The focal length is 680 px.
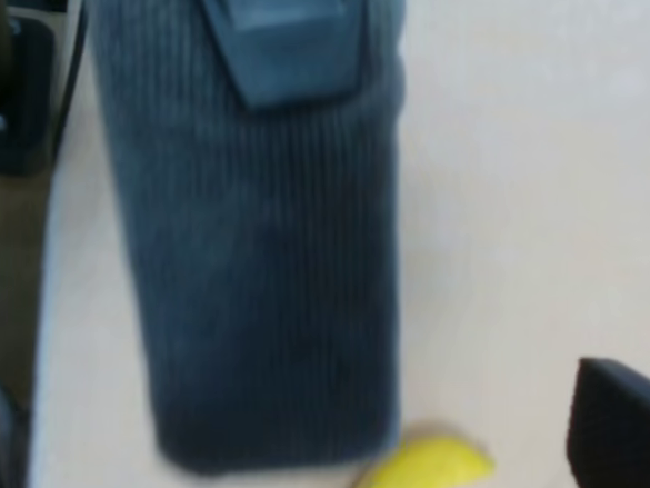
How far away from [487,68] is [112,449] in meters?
0.369

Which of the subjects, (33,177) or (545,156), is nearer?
(33,177)

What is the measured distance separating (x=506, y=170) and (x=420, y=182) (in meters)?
0.070

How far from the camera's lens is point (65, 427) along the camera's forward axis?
365 millimetres

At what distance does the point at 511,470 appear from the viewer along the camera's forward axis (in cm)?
40.8

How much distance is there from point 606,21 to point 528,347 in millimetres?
289

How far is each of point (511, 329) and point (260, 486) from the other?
191 mm

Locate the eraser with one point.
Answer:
(257, 240)

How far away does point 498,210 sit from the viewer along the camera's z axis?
0.480m

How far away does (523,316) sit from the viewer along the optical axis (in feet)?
1.489

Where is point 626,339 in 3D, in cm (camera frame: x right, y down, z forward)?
(20.7, 6.6, 46.5)

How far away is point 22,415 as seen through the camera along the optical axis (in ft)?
1.192

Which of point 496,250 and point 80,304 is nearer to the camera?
point 80,304

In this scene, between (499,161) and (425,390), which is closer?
(425,390)

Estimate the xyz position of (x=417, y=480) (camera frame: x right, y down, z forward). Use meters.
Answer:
(0.051, 0.130, 0.372)

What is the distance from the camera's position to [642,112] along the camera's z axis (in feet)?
1.763

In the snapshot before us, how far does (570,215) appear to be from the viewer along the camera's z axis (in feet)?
1.621

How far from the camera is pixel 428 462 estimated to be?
378 mm
